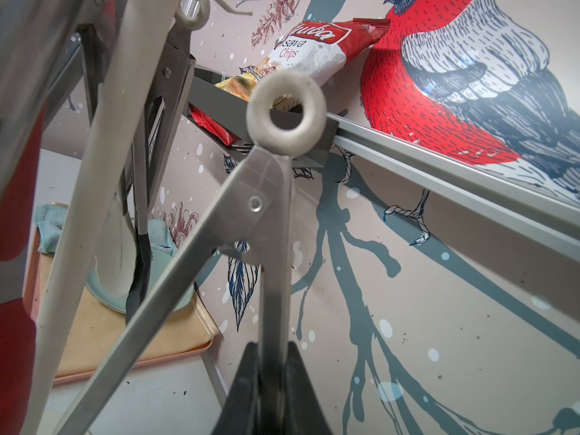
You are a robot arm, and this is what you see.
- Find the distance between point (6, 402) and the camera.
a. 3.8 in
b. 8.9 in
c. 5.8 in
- a. 3.8 in
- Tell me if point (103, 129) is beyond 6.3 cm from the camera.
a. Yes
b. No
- a. Yes
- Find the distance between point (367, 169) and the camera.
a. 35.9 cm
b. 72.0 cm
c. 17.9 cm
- a. 35.9 cm
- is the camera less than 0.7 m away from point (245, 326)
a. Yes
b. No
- a. Yes
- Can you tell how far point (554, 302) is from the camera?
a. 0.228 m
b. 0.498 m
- a. 0.228 m
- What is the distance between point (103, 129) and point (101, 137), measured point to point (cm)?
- 0.4 cm
